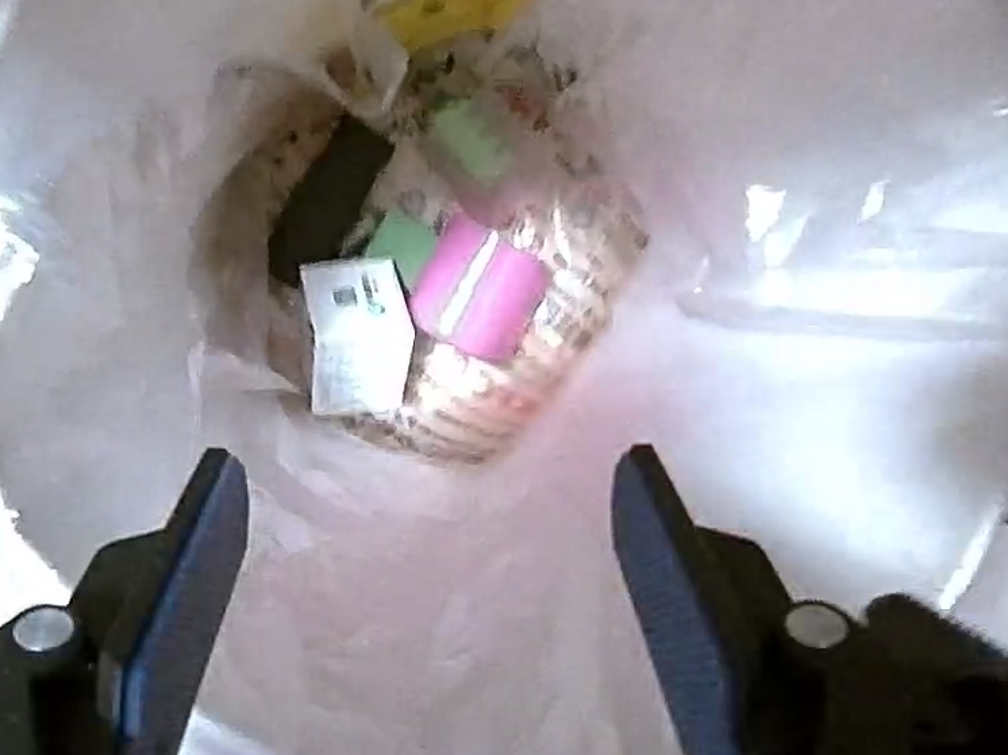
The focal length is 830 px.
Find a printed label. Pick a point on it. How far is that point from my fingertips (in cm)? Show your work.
Where the fingertips would meet: at (426, 484), depth ≈ 13.1 cm
Printed label: at (357, 336), depth ≈ 37.6 cm
Forward = object depth - fingertip depth = 37.6 - 13.1 = 24.5 cm
Right of the fingertips ≈ -3.2 cm
Down from the fingertips ≈ -0.4 cm
Total distance = √(forward² + right² + down²) = √(24.5² + (-3.2)² + (-0.4)²) = 24.7 cm
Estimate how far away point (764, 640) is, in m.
0.08
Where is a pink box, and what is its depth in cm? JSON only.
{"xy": [480, 291], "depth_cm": 38.7}
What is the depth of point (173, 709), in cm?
7.9
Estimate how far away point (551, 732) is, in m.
0.17
